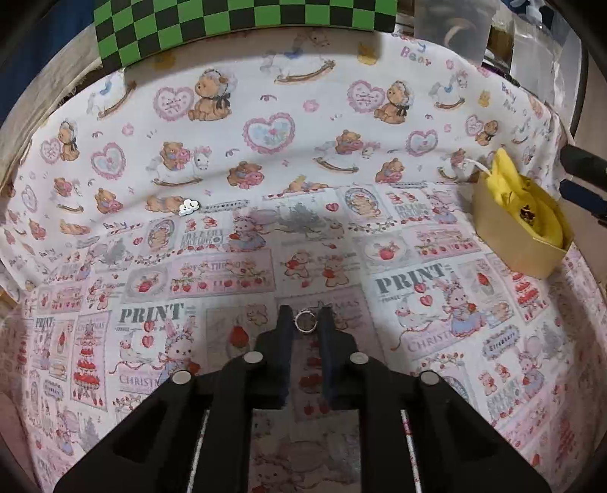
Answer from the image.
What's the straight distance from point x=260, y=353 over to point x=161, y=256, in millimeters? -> 126 millimeters
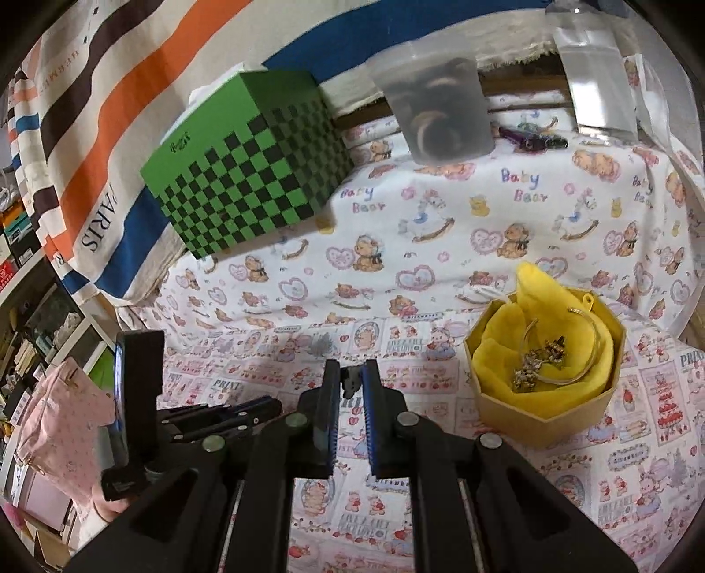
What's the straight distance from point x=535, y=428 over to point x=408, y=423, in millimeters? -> 107 millimeters
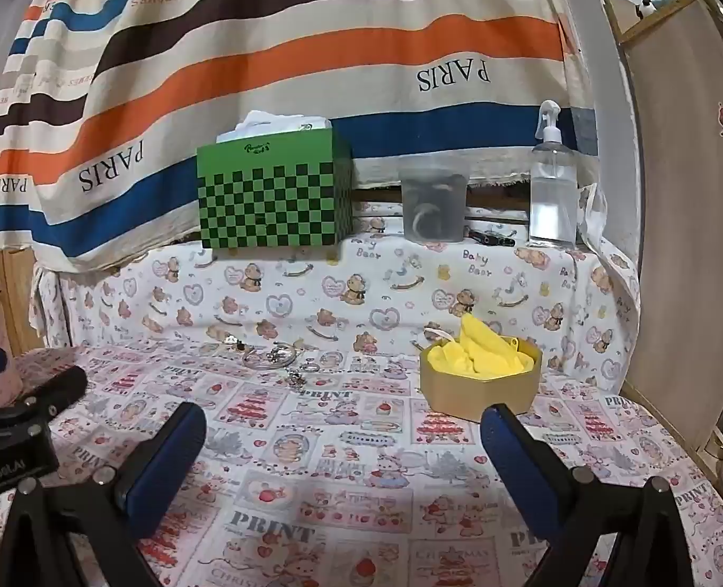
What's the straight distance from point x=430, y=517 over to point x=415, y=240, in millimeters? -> 298 millimeters
